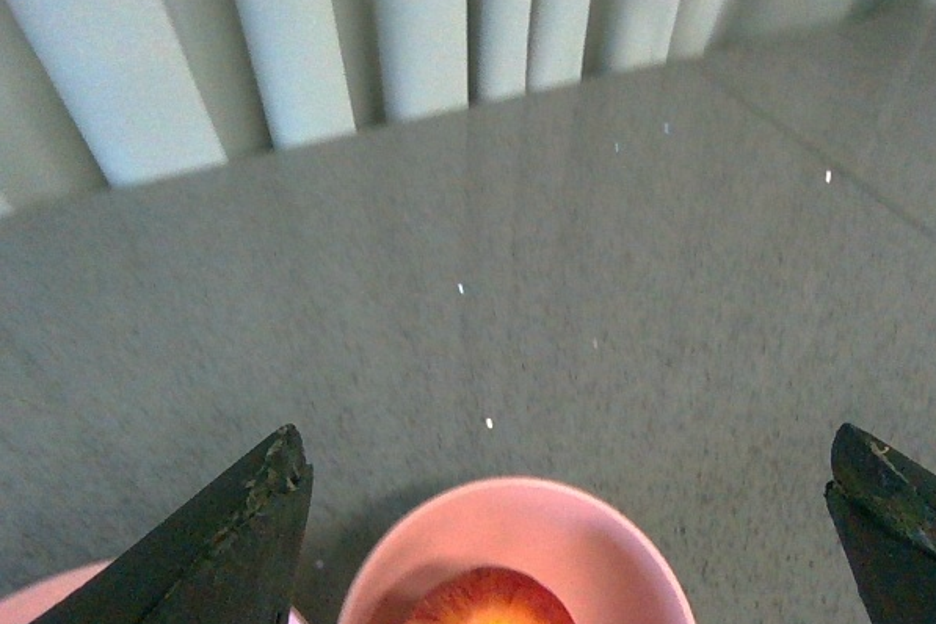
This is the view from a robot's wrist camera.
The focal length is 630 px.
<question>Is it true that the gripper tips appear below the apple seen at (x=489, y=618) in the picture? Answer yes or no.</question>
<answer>No</answer>
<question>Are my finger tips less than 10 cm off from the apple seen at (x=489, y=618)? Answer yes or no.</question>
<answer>No</answer>
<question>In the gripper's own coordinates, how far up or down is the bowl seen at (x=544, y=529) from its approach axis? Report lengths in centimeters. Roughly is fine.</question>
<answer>Down by 16 cm</answer>
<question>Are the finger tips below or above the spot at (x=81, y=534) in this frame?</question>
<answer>Above</answer>
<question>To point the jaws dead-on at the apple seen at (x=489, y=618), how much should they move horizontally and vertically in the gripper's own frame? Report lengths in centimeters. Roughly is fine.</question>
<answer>Left by 1 cm, then down by 14 cm</answer>
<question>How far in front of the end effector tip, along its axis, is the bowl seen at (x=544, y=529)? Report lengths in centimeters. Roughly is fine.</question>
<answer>11 cm</answer>
